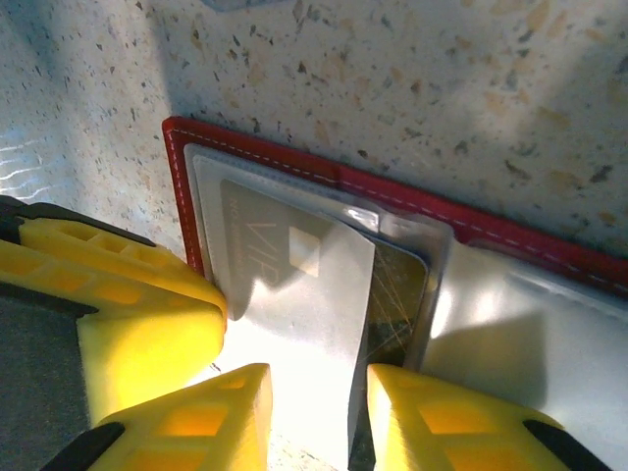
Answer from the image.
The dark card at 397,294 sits 7.6 centimeters from the camera.
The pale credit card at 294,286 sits 9.6 centimeters from the camera.
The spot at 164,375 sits 9.8 centimeters from the camera.
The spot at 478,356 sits 7.0 centimeters from the camera.
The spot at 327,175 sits 7.9 centimeters from the camera.
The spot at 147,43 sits 10.3 centimeters from the camera.
